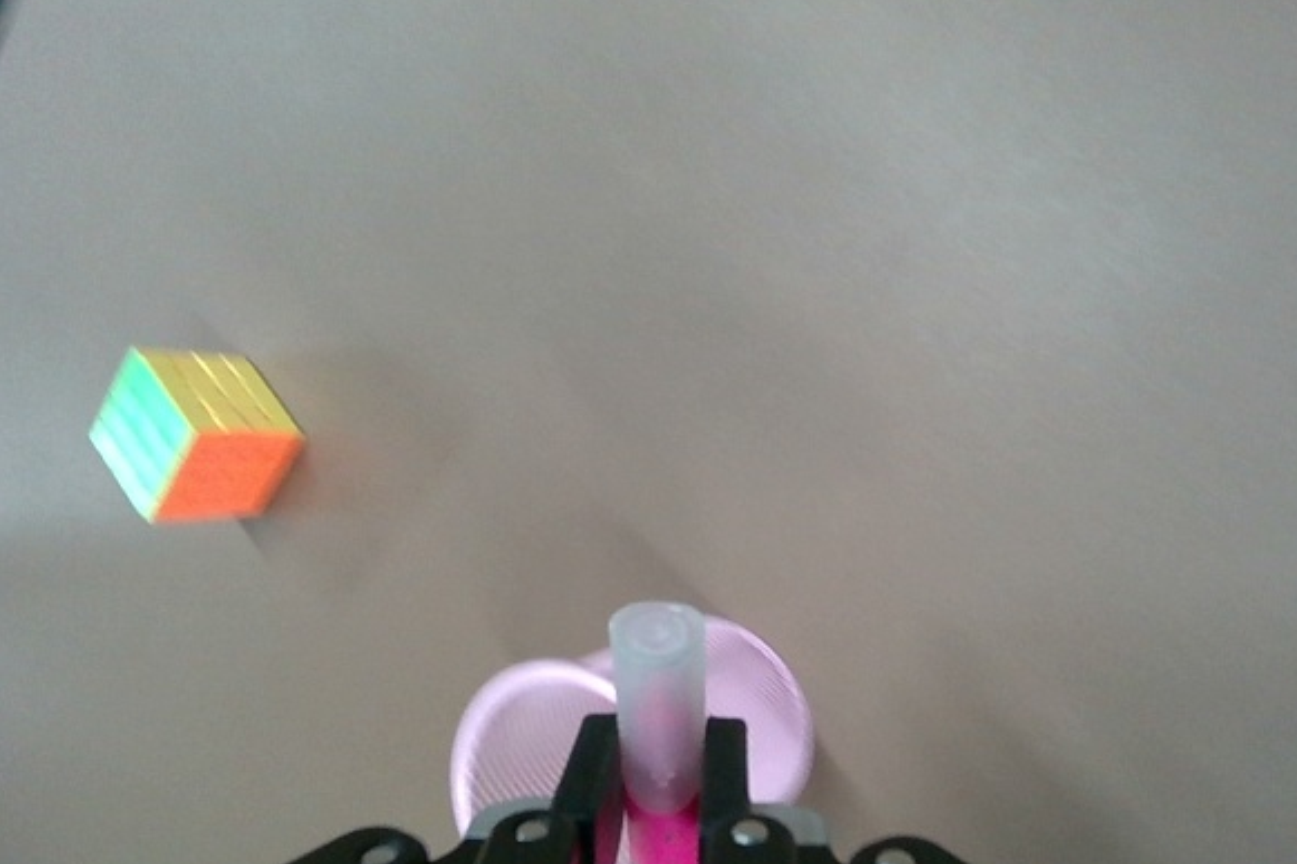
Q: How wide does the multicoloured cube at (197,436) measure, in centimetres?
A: About 10 centimetres.
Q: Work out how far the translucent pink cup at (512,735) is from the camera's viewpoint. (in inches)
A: I'd estimate 11 inches.
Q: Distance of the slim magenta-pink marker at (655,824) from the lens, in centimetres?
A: Somewhere near 15 centimetres.
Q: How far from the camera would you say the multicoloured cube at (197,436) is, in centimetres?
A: About 40 centimetres from the camera.
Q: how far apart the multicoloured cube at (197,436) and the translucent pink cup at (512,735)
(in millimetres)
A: It comes to 227 millimetres.
